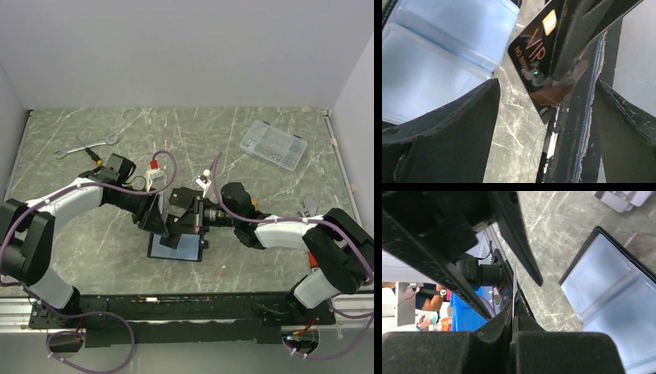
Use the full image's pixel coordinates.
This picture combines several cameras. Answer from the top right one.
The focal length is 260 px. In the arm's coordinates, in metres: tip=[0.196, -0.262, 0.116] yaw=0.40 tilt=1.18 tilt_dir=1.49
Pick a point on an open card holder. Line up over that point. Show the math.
Open card holder: pixel (425, 38)
Where the gripper would land: (546, 86)
Offset right in the picture ~ -0.032 m
Offset up in the picture ~ 0.032 m
Picture right, in the arm's axes = (cos(yaw), sin(yaw)) = (cos(0.40), sin(0.40)) = (0.921, 0.389)
Picture up, in the arm's axes = (-sin(yaw), cos(yaw)) = (-0.389, 0.921)
Move = offset right * picture right + offset up * picture up = -0.032 * (0.921, 0.389) + 0.032 * (-0.389, 0.921) = (-0.042, 0.017) m
New position = tip + move = (0.196, -0.262) + (-0.042, 0.017) = (0.154, -0.245) m
Distance to move = sqrt((-0.042)**2 + 0.017**2) = 0.045 m
Already lined up (within 0.02 m)? 0.045 >= 0.02, so no
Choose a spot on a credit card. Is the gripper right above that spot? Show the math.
Credit card: pixel (534, 54)
Where the gripper would land: (546, 86)
Offset right in the picture ~ -0.024 m
Offset up in the picture ~ 0.016 m
Picture right, in the arm's axes = (cos(yaw), sin(yaw)) = (cos(0.40), sin(0.40)) = (0.921, 0.389)
Picture up, in the arm's axes = (-sin(yaw), cos(yaw)) = (-0.389, 0.921)
Move = offset right * picture right + offset up * picture up = -0.024 * (0.921, 0.389) + 0.016 * (-0.389, 0.921) = (-0.028, 0.005) m
New position = tip + move = (0.196, -0.262) + (-0.028, 0.005) = (0.168, -0.257) m
Distance to move = sqrt((-0.028)**2 + 0.005**2) = 0.028 m
Lined up (within 0.02 m)? 0.028 >= 0.02, so no
